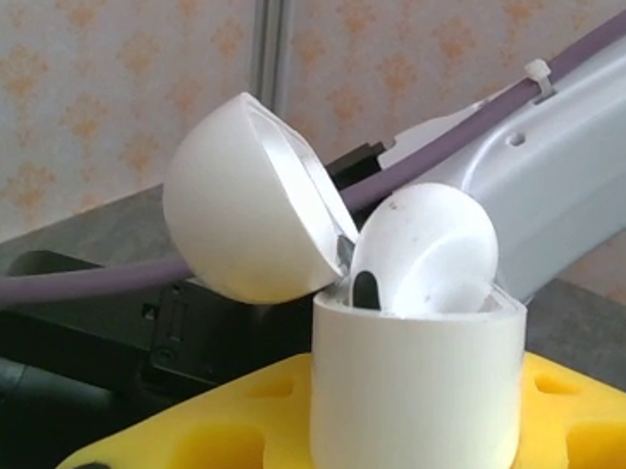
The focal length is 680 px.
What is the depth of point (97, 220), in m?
0.725
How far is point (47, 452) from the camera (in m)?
0.199
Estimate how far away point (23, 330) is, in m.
0.195
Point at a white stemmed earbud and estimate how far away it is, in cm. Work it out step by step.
Location: (429, 244)
Edges: (355, 250), (497, 250)
Span in the image = 497 - 355 = 142 px
Actual span ≈ 1.5 cm
Distance from the camera = focal length · actual span / span in the image = 680 · 1.5 / 142 = 7.2 cm
